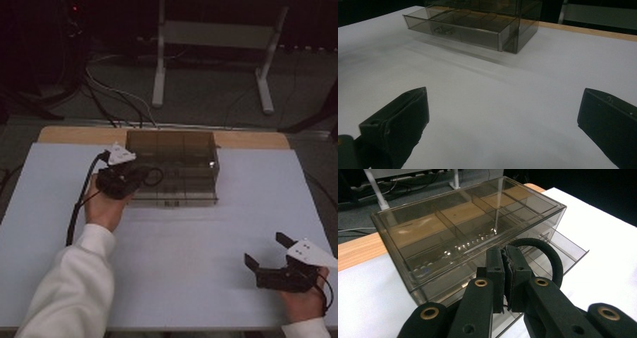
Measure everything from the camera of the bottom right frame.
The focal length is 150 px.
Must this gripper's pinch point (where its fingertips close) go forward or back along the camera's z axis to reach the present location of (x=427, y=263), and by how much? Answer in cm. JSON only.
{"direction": "forward", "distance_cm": 2.7}

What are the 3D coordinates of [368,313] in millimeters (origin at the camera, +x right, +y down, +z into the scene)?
(-163, 81, 207)

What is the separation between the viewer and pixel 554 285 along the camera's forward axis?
0.073m

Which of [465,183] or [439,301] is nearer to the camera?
[439,301]

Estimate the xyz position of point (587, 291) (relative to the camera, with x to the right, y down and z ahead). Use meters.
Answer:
(0.167, 0.063, 0.253)

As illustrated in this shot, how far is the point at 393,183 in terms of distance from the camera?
1.725m

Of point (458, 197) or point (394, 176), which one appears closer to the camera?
point (458, 197)

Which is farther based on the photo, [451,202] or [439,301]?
[451,202]

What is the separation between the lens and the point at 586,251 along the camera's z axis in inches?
8.80

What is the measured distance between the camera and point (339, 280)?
23.5 centimetres

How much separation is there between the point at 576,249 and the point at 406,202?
1.689 metres

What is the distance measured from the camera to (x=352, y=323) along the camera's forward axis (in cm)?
19.8

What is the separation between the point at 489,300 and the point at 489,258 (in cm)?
3.5

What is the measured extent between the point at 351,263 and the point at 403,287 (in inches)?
5.28

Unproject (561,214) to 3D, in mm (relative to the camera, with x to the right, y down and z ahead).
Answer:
(112, -60, 232)

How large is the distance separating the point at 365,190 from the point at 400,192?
0.365 metres

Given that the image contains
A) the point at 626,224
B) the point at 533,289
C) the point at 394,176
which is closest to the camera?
the point at 533,289

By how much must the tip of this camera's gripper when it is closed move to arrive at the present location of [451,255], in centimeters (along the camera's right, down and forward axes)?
(-4.4, -0.6, 3.6)

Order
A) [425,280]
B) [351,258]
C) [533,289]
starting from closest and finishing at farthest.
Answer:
1. [533,289]
2. [425,280]
3. [351,258]

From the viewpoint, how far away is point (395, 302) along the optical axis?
0.219m

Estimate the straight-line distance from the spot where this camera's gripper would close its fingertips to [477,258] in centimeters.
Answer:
4.8

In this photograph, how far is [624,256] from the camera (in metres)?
0.314

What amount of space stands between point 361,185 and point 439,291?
6.503 feet

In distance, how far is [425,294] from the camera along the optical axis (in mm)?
136

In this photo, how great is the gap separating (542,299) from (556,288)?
0.039 ft

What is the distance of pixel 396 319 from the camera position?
0.204 m

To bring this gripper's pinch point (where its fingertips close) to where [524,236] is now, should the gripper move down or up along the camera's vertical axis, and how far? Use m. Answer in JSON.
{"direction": "up", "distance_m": 0.030}
